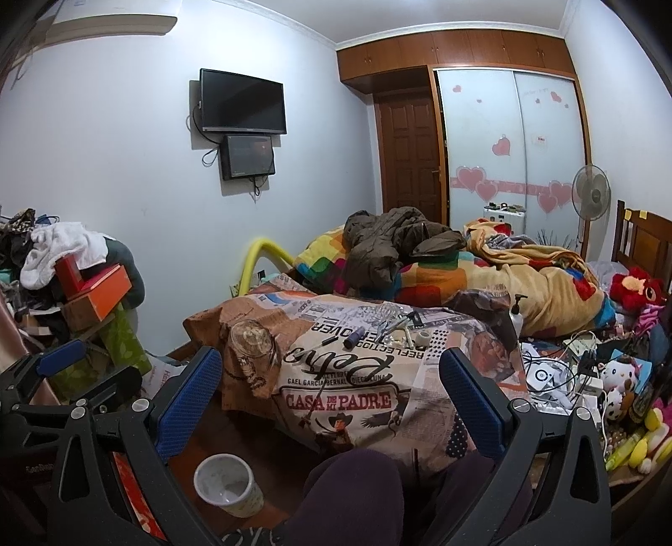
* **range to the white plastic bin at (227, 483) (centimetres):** 63
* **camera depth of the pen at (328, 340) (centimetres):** 67
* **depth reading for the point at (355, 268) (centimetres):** 90
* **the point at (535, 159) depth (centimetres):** 160
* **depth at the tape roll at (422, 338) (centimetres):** 61
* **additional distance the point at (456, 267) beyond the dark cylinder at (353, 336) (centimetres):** 23
